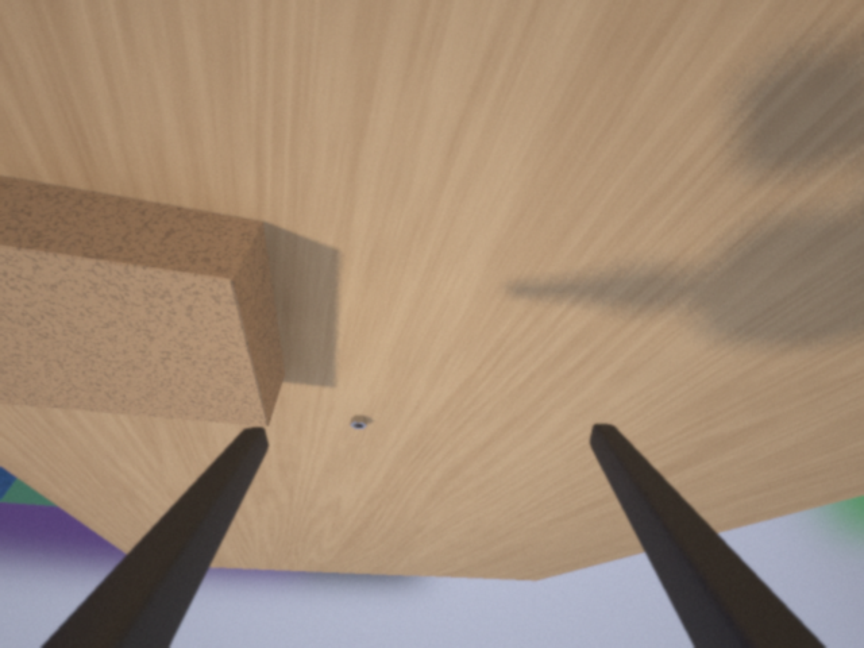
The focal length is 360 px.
left/right shift for the box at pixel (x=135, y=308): Left 12cm.
gripper-frame offset to the spot at pixel (x=37, y=64): Left 13cm, up 10cm, forward 8cm.
left/right shift for the nut: Left 6cm.
the spot at pixel (x=635, y=145) lateral side relative to the gripper: Right.
Aim at the spot at pixel (x=635, y=145) image vertical direction: Up.
the box vertical alignment error from the gripper's centerline, hand camera: Up 1cm.
alignment offset from the gripper axis to the spot at pixel (x=427, y=173): Left 0cm, up 6cm.
